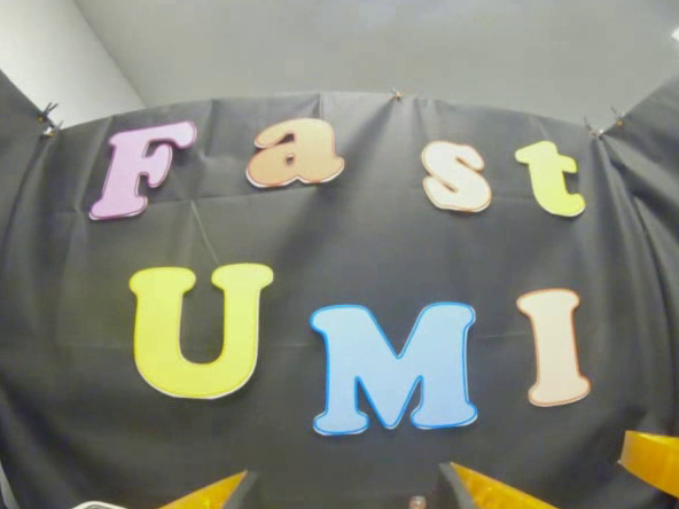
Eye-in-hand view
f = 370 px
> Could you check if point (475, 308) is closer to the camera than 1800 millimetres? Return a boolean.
True
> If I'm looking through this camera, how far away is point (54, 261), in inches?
Roughly 32.5 inches.
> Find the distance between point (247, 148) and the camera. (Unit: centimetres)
Roughly 102.7 centimetres.
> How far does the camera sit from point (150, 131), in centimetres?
Roughly 106.1 centimetres.
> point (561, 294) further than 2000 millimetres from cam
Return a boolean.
False
